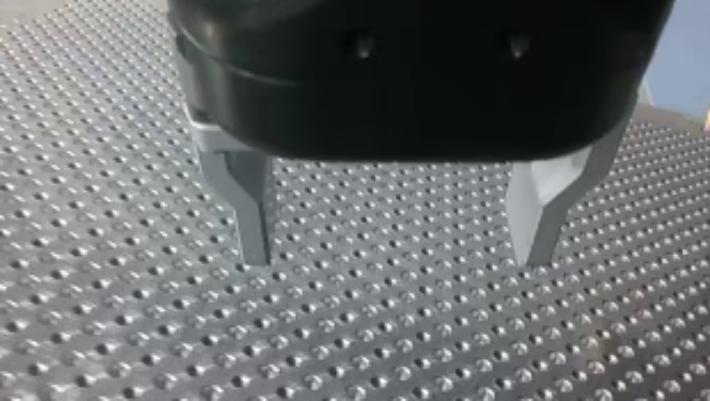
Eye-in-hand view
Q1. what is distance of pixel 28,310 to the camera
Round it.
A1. approx. 0.31 m

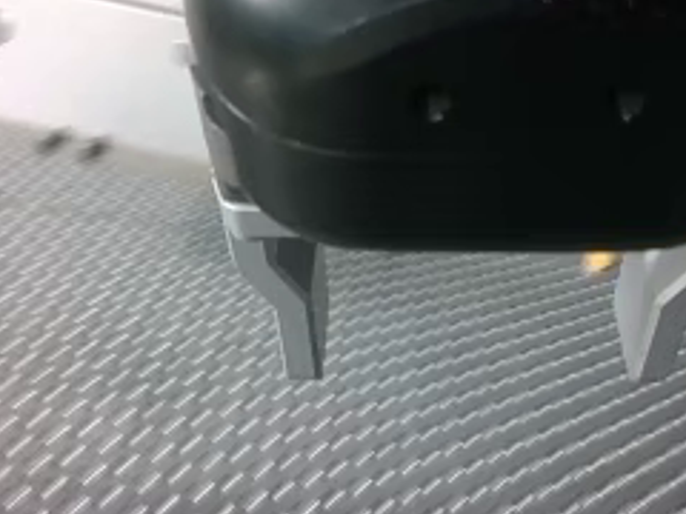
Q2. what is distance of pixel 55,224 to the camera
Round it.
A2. approx. 0.53 m

